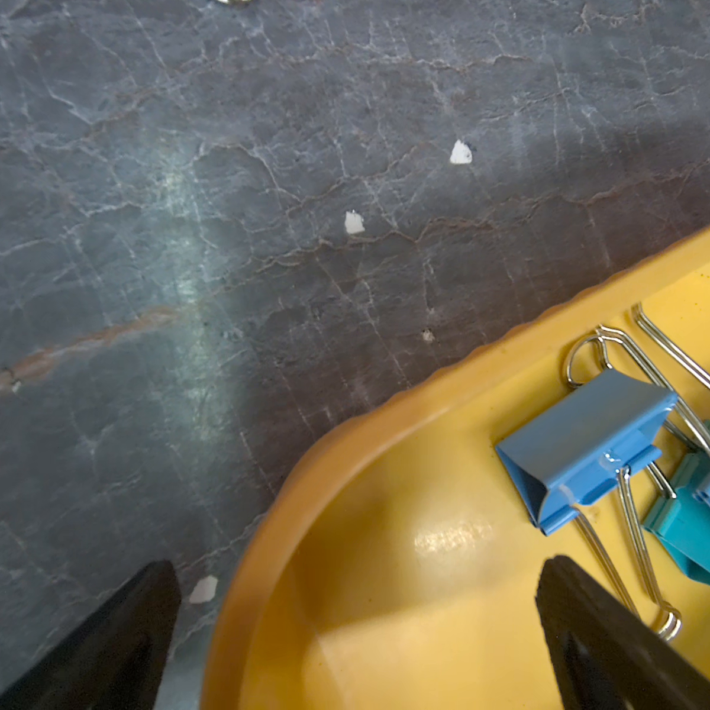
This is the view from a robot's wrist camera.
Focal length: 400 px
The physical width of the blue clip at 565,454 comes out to 31 mm.
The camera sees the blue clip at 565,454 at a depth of 122 mm.
